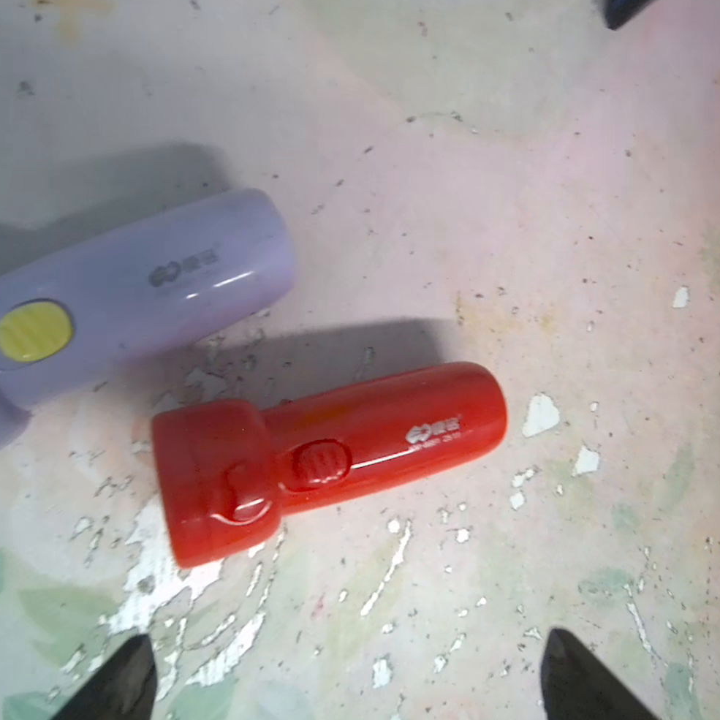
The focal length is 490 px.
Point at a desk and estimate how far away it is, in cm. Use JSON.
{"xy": [497, 195], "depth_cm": 21.0}
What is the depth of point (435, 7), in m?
0.196
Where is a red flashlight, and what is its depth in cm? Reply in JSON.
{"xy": [328, 455], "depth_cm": 15.2}
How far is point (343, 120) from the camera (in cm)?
18.6
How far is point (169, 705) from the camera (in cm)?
17.8
